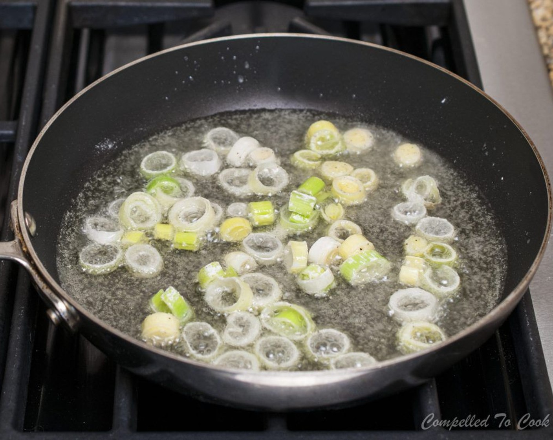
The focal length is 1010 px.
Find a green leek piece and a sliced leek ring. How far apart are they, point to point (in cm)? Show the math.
Green leek piece: at (365, 267), depth ~ 44.9 cm
Sliced leek ring: at (287, 320), depth ~ 42.7 cm
Offset across the image ~ 4.1 cm
Depth offset = 44.9 - 42.7 = 2.2 cm
Straight-line distance = sqrt(offset across the image**2 + depth offset**2) = sqrt(4.1**2 + 2.2**2) = 4.7 cm
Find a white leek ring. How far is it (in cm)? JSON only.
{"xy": [413, 305], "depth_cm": 43.9}
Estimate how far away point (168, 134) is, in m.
0.530
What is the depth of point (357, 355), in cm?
41.9
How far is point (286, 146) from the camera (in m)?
0.523
